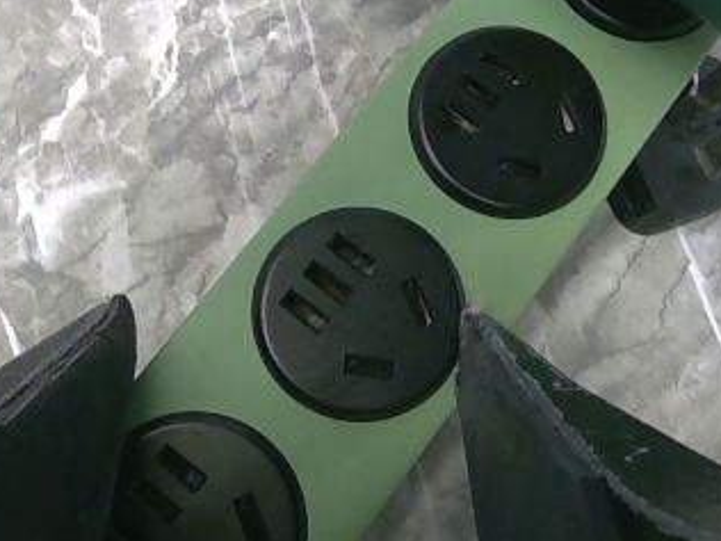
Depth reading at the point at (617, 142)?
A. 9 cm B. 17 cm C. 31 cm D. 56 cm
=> B. 17 cm
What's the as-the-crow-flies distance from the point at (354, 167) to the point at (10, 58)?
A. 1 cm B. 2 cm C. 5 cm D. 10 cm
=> D. 10 cm
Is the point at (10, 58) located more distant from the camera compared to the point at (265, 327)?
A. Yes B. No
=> A. Yes
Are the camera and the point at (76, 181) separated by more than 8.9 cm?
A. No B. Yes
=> B. Yes
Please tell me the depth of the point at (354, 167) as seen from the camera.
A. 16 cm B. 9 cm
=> A. 16 cm
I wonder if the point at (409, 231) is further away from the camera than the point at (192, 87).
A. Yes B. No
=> B. No
